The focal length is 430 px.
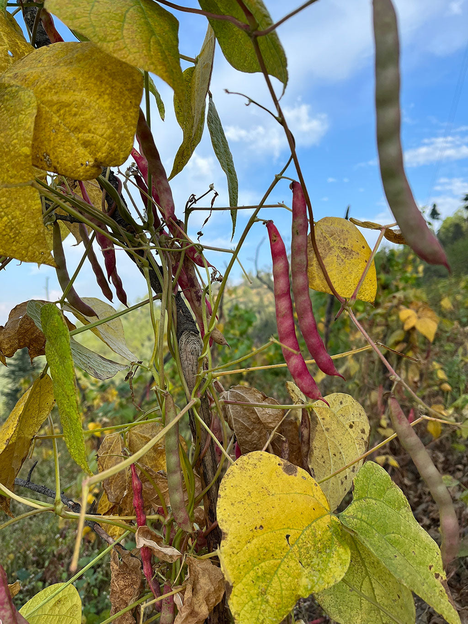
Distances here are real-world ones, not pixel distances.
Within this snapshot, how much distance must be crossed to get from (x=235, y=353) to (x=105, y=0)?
9.83 ft

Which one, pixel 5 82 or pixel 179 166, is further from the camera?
pixel 179 166

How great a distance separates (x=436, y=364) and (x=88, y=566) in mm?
2855

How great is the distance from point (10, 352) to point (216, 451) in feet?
1.07

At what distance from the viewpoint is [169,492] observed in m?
0.45

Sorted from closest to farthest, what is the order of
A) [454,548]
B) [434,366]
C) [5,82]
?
[5,82], [454,548], [434,366]

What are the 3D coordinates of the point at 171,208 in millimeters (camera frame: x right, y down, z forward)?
(-75, -123, 513)

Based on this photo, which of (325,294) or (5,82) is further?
(325,294)

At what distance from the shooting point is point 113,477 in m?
0.64

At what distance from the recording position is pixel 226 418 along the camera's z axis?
25.3 inches

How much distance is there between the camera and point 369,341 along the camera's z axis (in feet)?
1.61

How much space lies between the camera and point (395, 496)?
50cm

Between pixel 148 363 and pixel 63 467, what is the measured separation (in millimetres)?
2689

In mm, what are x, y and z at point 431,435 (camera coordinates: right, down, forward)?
(1100, 691, 2412)

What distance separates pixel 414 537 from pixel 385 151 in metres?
0.39

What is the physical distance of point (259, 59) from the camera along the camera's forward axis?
306 mm

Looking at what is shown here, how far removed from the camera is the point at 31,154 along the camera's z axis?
348 mm

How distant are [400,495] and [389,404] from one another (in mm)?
138

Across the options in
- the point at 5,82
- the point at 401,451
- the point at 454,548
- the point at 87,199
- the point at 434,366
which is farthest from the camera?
the point at 434,366

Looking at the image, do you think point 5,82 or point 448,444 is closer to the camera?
point 5,82

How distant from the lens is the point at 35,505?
46 cm

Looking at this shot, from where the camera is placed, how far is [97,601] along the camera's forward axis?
177 cm

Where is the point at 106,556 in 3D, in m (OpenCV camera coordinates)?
(-0.58, 1.11, 1.96)
